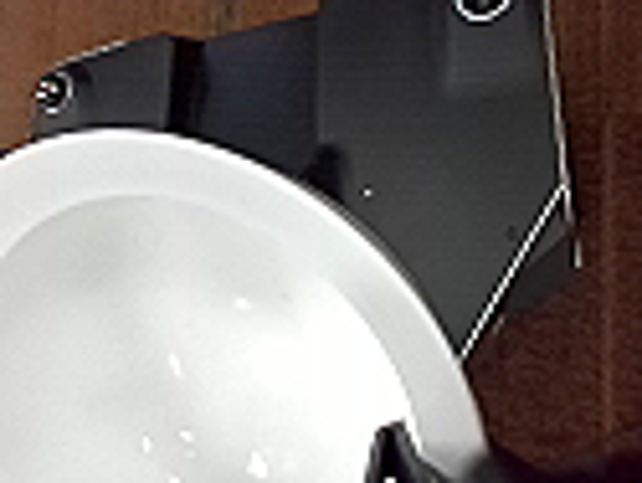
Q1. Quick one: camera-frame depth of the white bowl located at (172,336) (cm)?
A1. 17 cm

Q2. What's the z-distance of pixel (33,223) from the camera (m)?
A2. 0.15 m

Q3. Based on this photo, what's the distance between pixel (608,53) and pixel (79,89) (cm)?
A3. 71 cm

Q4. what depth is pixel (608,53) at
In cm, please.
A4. 62 cm

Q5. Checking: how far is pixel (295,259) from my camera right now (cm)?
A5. 14 cm

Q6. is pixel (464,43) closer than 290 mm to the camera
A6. no

